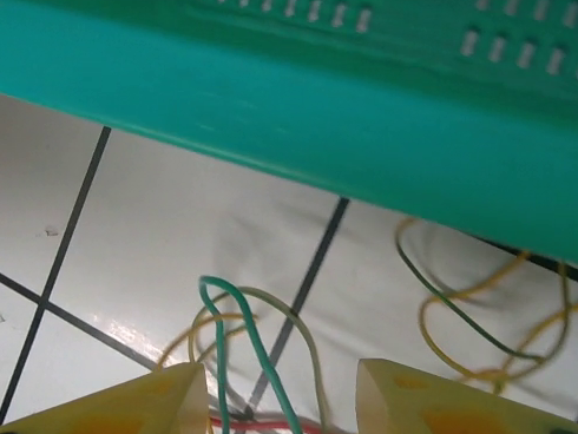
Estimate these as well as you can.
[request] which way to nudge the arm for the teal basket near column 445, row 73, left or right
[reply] Right.
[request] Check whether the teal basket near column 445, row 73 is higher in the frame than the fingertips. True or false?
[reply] True.
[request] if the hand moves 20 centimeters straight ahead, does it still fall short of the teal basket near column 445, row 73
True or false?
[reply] False.
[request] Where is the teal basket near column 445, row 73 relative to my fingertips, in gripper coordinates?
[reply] 5.5 centimeters right / 4.5 centimeters up / 9.1 centimeters forward.
